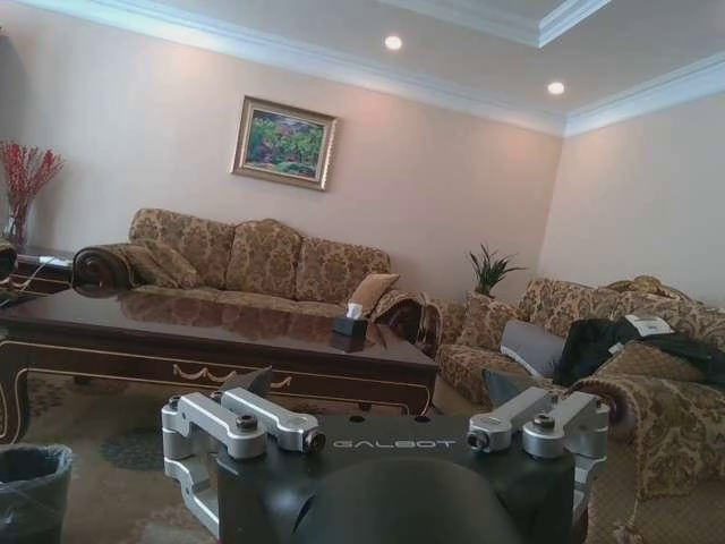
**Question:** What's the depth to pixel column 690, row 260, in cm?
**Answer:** approx. 283.5 centimetres

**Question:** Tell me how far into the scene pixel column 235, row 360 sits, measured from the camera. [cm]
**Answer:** approx. 175.1 centimetres

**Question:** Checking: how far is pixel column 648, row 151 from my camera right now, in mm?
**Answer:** approx. 3313 millimetres

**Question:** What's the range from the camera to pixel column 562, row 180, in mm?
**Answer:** approx. 4228 millimetres

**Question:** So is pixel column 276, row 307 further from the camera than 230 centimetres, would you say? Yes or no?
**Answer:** yes

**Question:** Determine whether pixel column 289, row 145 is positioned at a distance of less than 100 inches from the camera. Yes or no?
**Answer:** no

